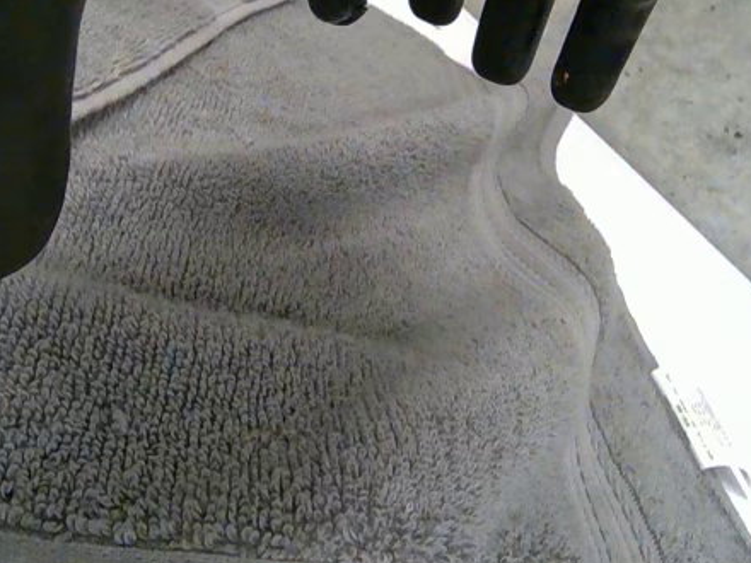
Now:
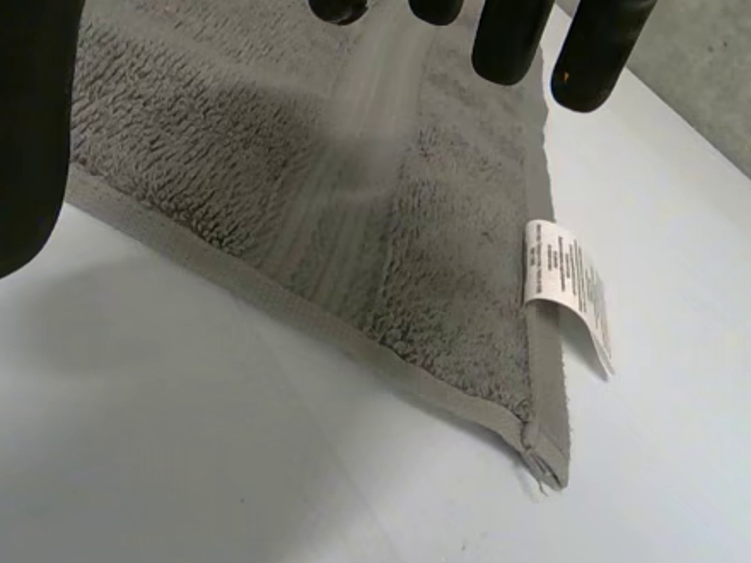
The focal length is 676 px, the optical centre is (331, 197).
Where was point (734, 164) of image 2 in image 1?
[650, 183]
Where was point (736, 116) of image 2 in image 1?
[651, 138]
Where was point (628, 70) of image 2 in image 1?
hidden
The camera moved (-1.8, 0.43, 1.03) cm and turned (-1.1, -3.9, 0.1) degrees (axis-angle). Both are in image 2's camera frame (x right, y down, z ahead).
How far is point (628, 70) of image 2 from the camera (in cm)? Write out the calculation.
Match in image 1: hidden, so can't triangulate
Estimated depth ≈ 60.5 cm
